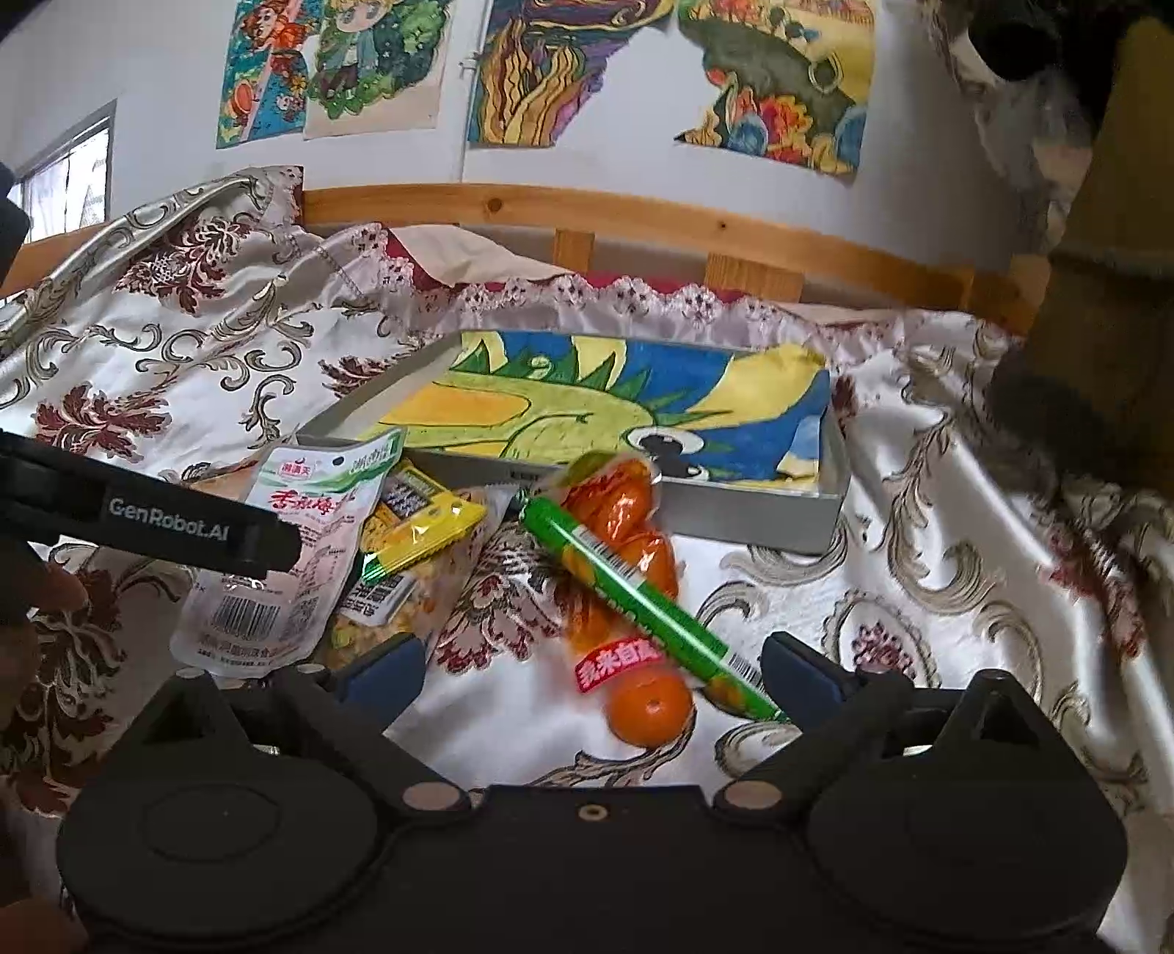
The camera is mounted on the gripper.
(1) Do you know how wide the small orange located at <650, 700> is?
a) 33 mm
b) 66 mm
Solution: a) 33 mm
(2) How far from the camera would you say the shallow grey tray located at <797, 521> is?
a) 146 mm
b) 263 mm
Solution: b) 263 mm
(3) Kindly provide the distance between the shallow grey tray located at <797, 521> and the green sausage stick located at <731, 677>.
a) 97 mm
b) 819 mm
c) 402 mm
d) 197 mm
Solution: a) 97 mm
